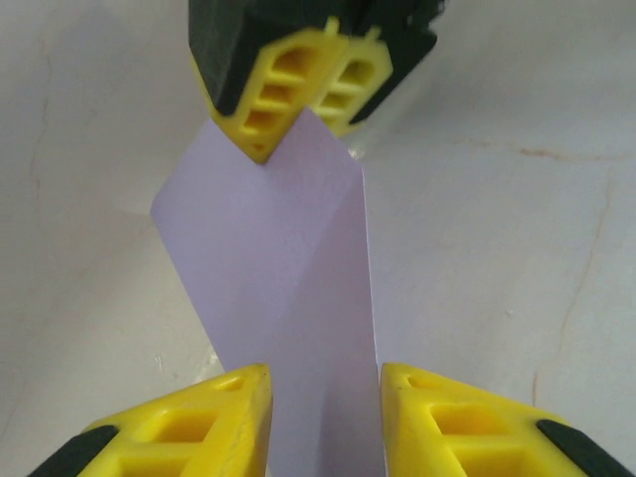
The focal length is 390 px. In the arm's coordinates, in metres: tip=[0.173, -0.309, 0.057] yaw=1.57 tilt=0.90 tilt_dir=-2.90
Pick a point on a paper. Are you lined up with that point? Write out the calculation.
Paper: at (265, 240)
Going straight down, the gripper lands at: (354, 389)
Error right in the picture ≈ -0.028 m
Error up in the picture ≈ 0.050 m
Picture right, in the arm's axes = (cos(yaw), sin(yaw)) = (cos(1.57), sin(1.57)) = (0.001, 1.000)
Picture up, in the arm's axes = (-sin(yaw), cos(yaw)) = (-1.000, 0.001)
Move = error right * picture right + error up * picture up = -0.028 * (0.001, 1.000) + 0.050 * (-1.000, 0.001) = (-0.050, -0.028) m
Goal = tip + move = (0.173, -0.309) + (-0.050, -0.028) = (0.123, -0.337) m
Distance to move = sqrt((-0.050)^2 + (-0.028)^2) = 0.057 m
Lined up (within 0.02 m)? 0.057 >= 0.02, so no
